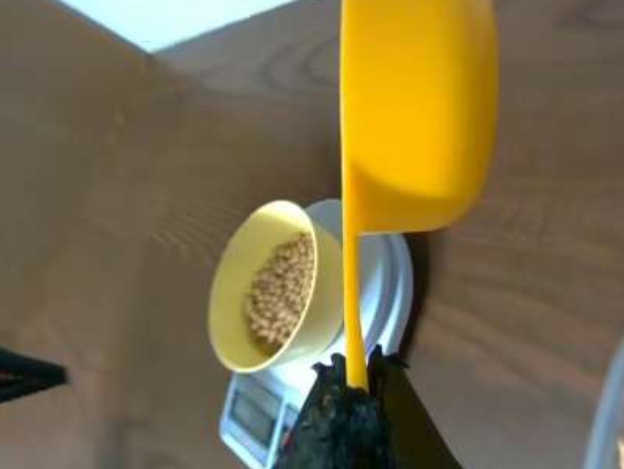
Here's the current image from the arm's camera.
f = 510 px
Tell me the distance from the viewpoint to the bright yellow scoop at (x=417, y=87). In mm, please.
Roughly 97 millimetres.
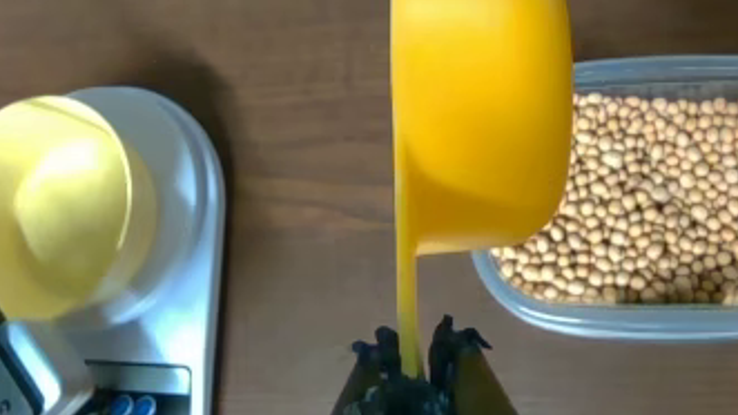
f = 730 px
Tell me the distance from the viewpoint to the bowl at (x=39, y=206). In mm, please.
Roughly 425 millimetres.
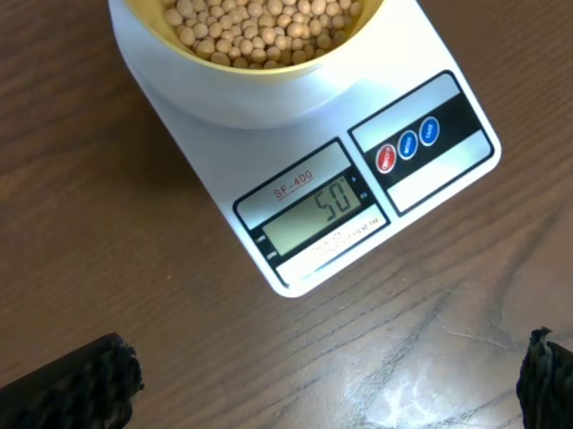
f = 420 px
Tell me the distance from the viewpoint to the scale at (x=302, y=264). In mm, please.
Roughly 225 millimetres.
